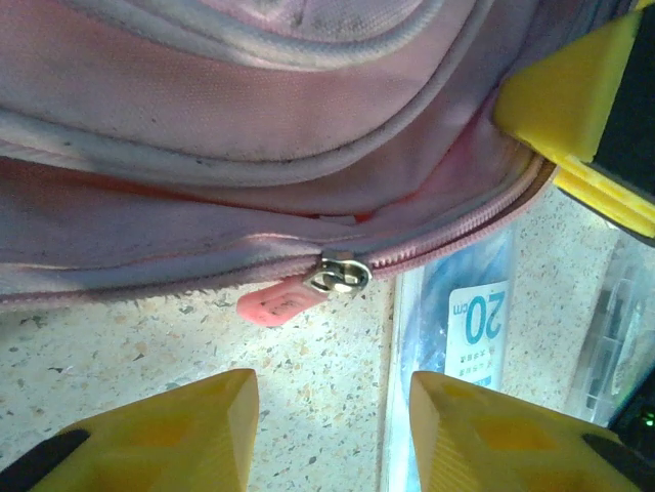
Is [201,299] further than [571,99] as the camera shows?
Yes

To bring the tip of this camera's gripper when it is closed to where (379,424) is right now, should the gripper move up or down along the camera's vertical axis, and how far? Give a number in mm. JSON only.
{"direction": "down", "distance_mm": 51}

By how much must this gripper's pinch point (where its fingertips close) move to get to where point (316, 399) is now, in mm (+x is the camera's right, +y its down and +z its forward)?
(-6, 30, 73)

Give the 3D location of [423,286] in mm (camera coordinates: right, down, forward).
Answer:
(45, 19, 187)

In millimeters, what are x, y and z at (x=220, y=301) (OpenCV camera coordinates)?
(-37, 19, 137)

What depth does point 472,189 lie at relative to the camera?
0.117 m

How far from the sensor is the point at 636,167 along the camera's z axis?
0.086m

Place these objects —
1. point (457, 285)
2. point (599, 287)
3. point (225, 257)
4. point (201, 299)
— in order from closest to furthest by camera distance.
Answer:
point (225, 257) < point (201, 299) < point (457, 285) < point (599, 287)

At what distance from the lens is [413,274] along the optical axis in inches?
7.20

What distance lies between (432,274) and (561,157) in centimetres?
9.8

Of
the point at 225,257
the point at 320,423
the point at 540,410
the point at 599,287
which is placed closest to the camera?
the point at 540,410

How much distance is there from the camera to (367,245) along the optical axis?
0.341ft

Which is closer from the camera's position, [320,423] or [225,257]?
[225,257]

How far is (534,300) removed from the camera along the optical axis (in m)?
0.252

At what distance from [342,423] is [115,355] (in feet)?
0.333

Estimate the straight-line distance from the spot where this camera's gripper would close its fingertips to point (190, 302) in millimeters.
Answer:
62

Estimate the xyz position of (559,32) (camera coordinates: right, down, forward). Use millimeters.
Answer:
(75, -69, 128)

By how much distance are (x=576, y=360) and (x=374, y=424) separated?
0.202 metres

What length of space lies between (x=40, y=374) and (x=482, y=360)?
0.199 metres

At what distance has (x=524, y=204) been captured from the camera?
4.67 inches

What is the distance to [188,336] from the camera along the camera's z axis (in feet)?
0.435

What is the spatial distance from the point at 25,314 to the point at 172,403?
0.211 ft

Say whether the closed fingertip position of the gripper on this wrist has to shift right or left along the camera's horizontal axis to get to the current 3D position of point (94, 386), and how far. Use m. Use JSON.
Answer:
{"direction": "left", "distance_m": 0.071}

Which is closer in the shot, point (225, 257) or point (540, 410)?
point (540, 410)

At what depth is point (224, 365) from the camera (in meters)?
0.141

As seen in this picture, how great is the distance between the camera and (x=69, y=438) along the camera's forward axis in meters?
0.062

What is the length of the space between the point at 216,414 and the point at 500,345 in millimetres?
202
